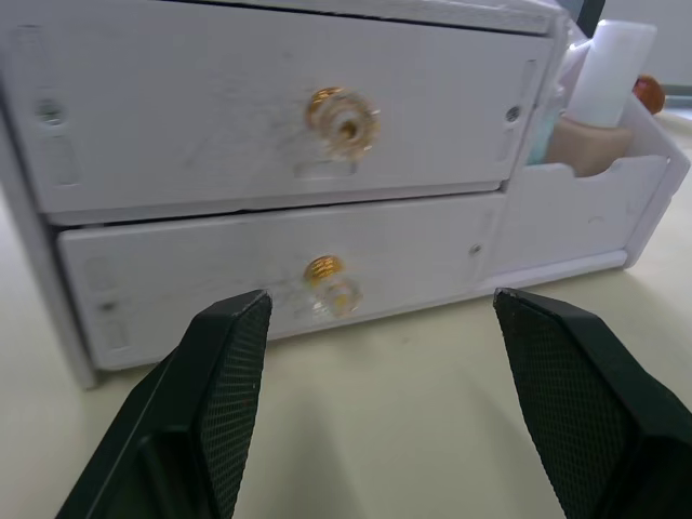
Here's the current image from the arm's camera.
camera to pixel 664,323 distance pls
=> 194 mm.
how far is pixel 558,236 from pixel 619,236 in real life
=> 52 mm.
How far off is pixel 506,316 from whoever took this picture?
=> 92 mm.
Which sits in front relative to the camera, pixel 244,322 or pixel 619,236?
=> Pixel 244,322.
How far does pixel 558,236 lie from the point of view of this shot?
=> 206 mm.
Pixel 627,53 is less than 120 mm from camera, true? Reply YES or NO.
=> NO.
